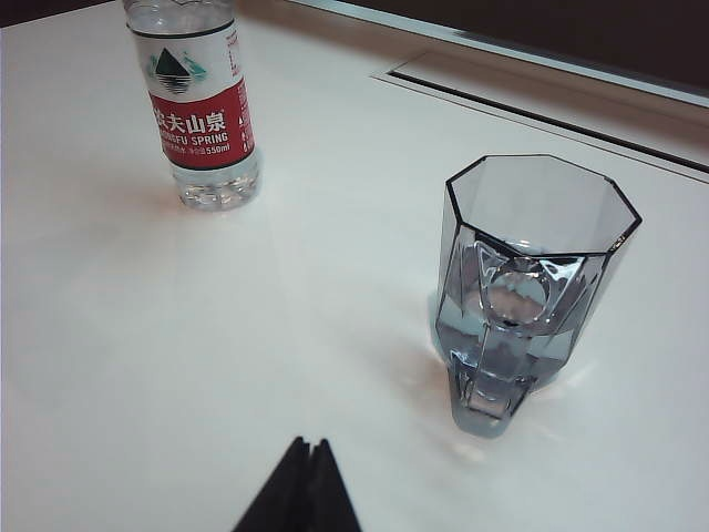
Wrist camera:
How much more must the gripper move forward for its fingers to be level with the bottle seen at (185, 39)? A rough figure will do.
Answer: approximately 26 cm
How do I reposition the tool tip sideways and up or down so it's aimed at the bottle? A rough figure will do.
Answer: left 10 cm and up 4 cm
